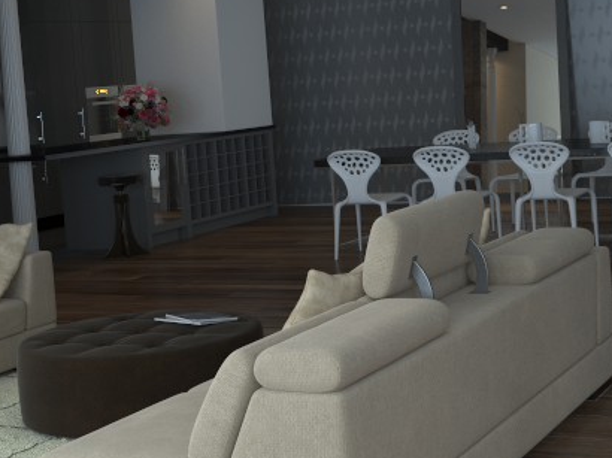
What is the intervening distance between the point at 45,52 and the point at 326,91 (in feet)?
9.84

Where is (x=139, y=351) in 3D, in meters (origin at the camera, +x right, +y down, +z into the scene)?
(-0.66, 0.48, 5.34)

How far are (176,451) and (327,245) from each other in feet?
23.9

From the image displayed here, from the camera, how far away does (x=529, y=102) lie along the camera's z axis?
513 inches

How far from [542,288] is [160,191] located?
740 cm

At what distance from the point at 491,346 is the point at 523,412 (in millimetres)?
382

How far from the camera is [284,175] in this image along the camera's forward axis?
1459 centimetres

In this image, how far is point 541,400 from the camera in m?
4.73

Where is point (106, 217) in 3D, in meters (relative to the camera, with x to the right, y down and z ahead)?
(-1.77, -0.11, 11.85)

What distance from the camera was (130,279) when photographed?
9.86 meters

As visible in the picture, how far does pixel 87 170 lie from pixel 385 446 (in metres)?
8.66

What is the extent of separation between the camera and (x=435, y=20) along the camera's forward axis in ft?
44.3

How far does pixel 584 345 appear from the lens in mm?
5223

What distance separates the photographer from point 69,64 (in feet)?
46.7

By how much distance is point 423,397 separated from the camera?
380 centimetres

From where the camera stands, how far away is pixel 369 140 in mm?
14046

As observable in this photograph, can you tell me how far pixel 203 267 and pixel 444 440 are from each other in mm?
6390

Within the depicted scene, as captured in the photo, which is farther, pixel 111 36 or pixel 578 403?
pixel 111 36

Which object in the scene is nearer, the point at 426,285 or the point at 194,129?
the point at 426,285

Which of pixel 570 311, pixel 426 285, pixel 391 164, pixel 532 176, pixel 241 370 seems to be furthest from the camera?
pixel 391 164

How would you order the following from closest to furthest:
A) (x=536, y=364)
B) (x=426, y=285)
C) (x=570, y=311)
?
1. (x=426, y=285)
2. (x=536, y=364)
3. (x=570, y=311)

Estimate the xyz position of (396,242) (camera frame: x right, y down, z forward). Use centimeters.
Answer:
(28, 4, 409)
